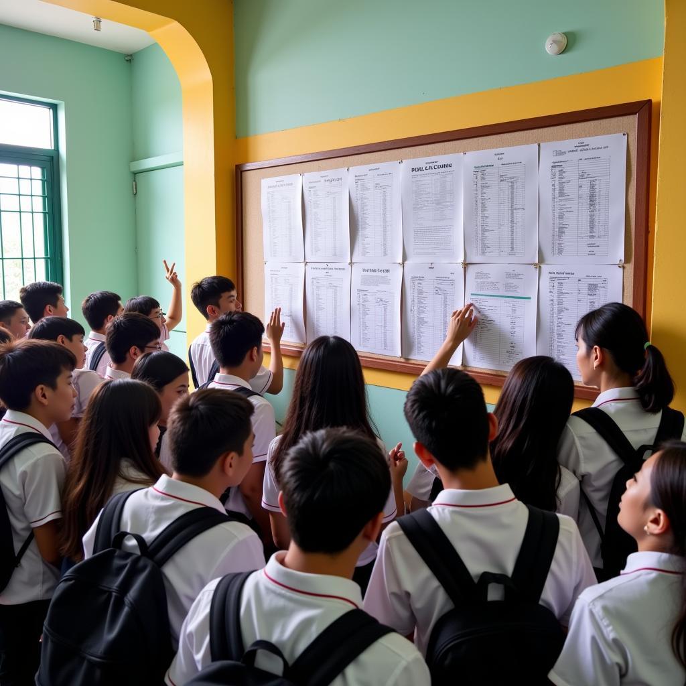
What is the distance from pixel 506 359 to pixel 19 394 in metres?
1.75

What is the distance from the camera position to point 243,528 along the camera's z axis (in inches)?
52.0

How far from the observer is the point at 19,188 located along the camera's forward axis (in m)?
4.82

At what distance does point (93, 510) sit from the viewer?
1.60 m

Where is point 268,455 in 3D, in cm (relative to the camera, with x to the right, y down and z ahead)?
(-23, 34, 195)

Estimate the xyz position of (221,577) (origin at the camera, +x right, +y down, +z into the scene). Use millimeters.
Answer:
(-217, 419, 1148)

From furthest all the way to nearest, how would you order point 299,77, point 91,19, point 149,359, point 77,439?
point 91,19
point 299,77
point 149,359
point 77,439

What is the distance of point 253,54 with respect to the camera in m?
3.64

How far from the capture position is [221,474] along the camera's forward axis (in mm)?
1418

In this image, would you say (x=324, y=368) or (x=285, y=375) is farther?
(x=285, y=375)

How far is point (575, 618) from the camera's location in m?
1.08

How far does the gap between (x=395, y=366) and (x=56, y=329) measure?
1.49 meters

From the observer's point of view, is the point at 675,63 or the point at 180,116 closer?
the point at 675,63

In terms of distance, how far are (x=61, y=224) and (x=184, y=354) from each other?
4.84 ft

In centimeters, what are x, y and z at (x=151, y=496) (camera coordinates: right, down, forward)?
(-40, 32, 135)

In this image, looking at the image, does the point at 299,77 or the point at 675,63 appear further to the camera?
the point at 299,77

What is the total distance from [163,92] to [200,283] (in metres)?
2.14

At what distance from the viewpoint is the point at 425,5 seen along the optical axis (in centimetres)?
275

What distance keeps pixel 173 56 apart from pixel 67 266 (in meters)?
1.98

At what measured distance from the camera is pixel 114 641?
45.6 inches

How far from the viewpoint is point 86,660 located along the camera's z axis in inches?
46.1

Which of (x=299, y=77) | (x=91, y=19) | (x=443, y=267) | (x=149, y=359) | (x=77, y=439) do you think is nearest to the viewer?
(x=77, y=439)

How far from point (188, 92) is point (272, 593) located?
3.59 meters
